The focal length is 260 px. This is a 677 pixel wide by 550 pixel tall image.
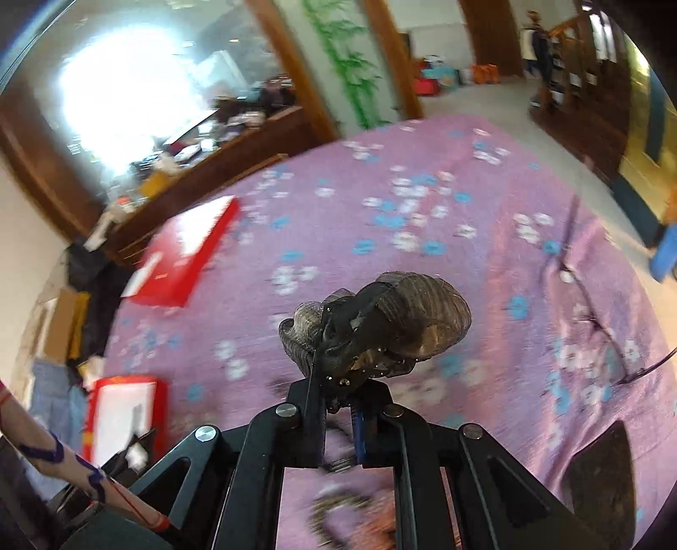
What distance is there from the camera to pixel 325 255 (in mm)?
310

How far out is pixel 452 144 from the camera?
354 mm

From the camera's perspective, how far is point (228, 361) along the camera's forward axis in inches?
10.76

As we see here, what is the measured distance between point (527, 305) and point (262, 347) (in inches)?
10.52

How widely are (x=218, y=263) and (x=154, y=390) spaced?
224mm

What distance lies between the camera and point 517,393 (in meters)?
0.15

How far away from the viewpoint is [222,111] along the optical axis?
566 millimetres

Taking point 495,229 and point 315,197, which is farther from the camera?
point 315,197

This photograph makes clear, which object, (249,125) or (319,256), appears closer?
(319,256)

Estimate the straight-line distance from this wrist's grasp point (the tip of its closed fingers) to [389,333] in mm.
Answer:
42

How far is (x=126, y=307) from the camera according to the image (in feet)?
1.52

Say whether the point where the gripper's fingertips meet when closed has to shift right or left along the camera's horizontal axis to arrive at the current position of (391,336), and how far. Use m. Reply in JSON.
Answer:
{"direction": "right", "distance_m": 0.021}

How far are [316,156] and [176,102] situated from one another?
61.8 cm

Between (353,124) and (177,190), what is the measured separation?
0.60 meters

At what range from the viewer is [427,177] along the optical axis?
0.33m

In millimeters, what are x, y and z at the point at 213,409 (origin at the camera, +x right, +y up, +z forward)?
(-134, -129, 244)

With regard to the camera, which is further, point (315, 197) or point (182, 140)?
point (182, 140)

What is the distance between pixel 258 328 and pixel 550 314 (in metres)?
0.30

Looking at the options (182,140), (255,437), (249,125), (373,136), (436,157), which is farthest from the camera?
(182,140)

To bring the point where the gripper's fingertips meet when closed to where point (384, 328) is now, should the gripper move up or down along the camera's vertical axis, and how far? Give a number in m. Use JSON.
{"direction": "up", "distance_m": 0.022}

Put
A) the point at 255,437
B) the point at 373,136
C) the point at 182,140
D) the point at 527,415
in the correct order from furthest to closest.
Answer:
1. the point at 182,140
2. the point at 373,136
3. the point at 527,415
4. the point at 255,437

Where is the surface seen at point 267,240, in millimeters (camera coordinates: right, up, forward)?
(-100, 77, 374)

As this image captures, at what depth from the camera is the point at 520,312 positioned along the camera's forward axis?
0.604 feet

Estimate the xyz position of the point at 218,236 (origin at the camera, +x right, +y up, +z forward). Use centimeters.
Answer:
(-20.9, 10.1, 43.0)

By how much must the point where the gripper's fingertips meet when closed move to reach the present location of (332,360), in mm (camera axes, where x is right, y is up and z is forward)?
(-2, 10, -32)

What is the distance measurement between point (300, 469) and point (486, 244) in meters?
0.28

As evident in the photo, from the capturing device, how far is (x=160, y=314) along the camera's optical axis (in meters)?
0.38
